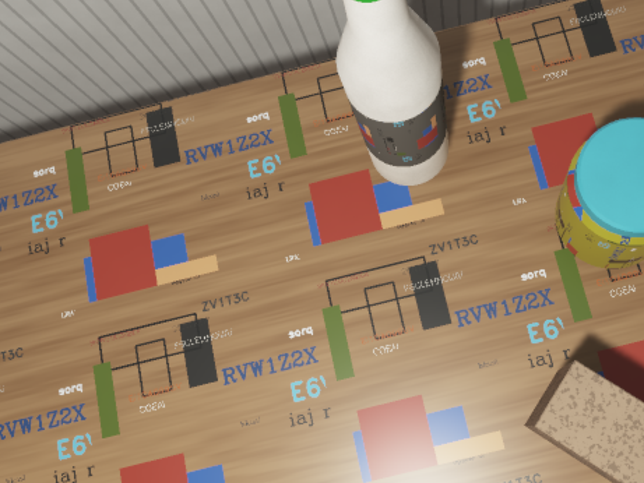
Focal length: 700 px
How far from the camera would you say the box at (604, 427) is?
1: 0.091 metres
2: 0.146 metres
3: 0.234 metres
4: 0.376 metres
Answer: 4
Which one's nearer, the bottle at (389, 63) or the spot at (618, 300)?
1: the bottle at (389, 63)
2: the spot at (618, 300)
Answer: 1
What is the distance between the box at (604, 427) and the bottle at (389, 63), measured point to point?
1: 0.234 metres
2: 0.430 metres
Answer: 1
what is distance of the spot at (379, 101) to the camera
1: 0.220 metres
2: 0.395 metres
Answer: 2
Need depth of the jar at (626, 193) from the camera.
1: 0.120 metres
2: 0.398 metres
3: 0.219 metres
Answer: 2
For this image, is the spot at (171, 380) less than 0.3 metres away from the camera?
1: Yes
2: No
Answer: 2
Between the spot at (640, 238) and the spot at (475, 313), which is further from where the shot was taken?
1: the spot at (475, 313)
2: the spot at (640, 238)
Answer: 1
From the camera, how far is the spot at (632, 200)?
1: 0.804 metres
2: 0.397 metres
Answer: 2
